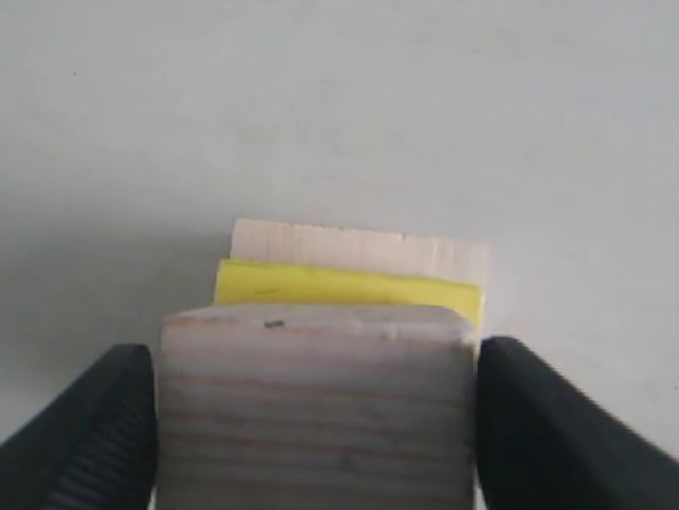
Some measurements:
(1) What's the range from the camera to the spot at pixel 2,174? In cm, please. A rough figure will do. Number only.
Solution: 33
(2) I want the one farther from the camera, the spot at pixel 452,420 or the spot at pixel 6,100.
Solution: spot at pixel 6,100
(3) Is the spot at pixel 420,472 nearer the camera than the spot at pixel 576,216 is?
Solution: Yes.
